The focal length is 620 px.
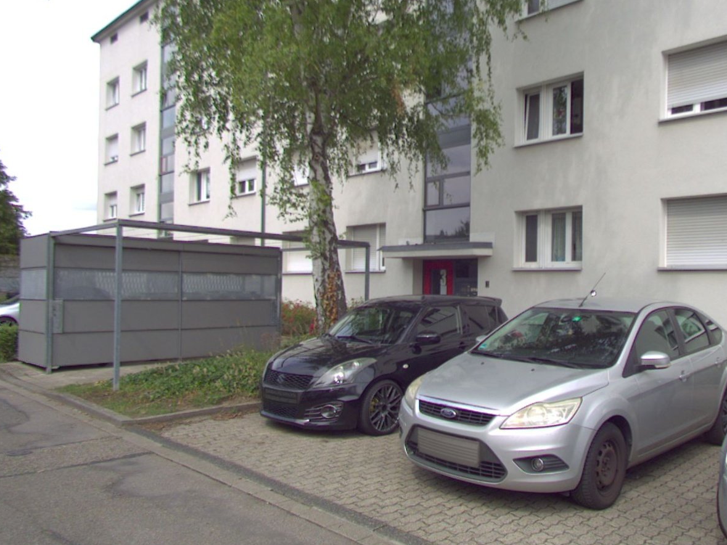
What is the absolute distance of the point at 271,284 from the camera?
1366 centimetres

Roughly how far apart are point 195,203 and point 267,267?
44.8 feet

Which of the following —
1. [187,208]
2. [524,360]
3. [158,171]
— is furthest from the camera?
[158,171]

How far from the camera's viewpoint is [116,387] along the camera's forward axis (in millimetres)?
8641

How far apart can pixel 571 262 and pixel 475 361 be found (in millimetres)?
8396

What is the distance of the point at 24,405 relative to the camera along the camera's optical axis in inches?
336

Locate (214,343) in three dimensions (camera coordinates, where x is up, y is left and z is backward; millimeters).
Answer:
(-1386, 2926, -12778)

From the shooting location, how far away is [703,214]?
35.1 feet

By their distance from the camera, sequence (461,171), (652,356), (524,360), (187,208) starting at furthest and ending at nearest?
(187,208), (461,171), (524,360), (652,356)

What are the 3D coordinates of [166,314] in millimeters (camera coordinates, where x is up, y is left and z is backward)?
(-775, 3673, -12222)

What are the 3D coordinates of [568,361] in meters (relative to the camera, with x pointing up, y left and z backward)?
(-0.70, -1.65, -4.78)

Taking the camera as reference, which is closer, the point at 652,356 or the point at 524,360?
the point at 652,356

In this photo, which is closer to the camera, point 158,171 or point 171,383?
point 171,383

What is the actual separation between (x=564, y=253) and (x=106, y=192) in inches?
1038

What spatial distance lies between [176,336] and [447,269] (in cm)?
671

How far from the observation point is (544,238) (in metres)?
13.3

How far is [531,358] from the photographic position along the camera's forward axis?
496 centimetres

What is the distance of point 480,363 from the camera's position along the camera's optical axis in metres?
5.24

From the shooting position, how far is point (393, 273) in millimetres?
16586

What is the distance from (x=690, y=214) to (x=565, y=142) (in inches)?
119

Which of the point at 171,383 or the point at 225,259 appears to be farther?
the point at 225,259

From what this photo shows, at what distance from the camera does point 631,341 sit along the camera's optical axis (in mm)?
4763

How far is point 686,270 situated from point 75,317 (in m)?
10.8
